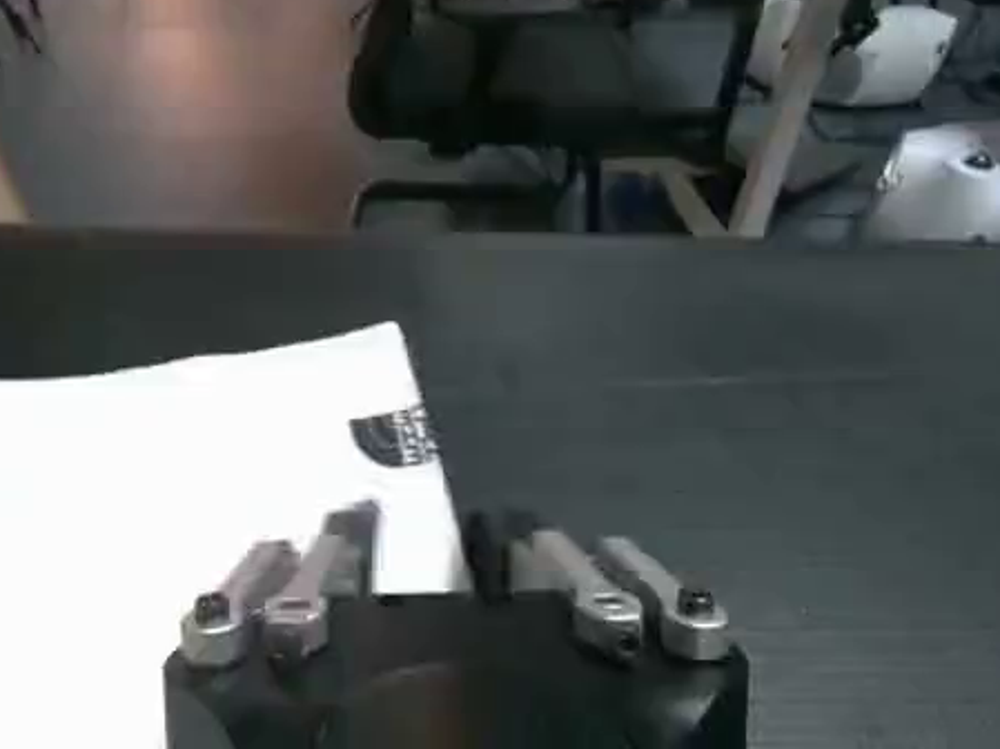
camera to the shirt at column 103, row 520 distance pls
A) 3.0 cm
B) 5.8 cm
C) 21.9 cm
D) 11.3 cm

C

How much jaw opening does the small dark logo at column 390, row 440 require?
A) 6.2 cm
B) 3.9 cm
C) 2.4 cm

C

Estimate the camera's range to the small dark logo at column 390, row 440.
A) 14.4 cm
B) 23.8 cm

B

